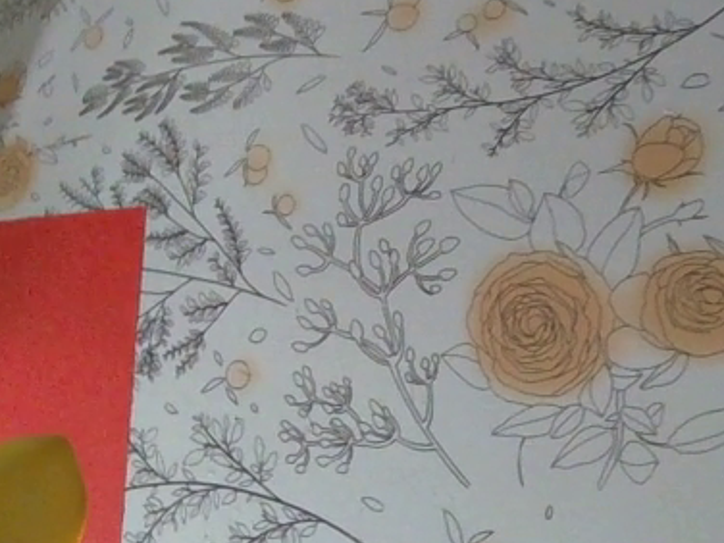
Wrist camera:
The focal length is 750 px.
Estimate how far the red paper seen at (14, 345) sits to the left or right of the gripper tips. Left: 154 mm.
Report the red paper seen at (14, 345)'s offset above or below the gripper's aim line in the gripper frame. Down: 99 mm.
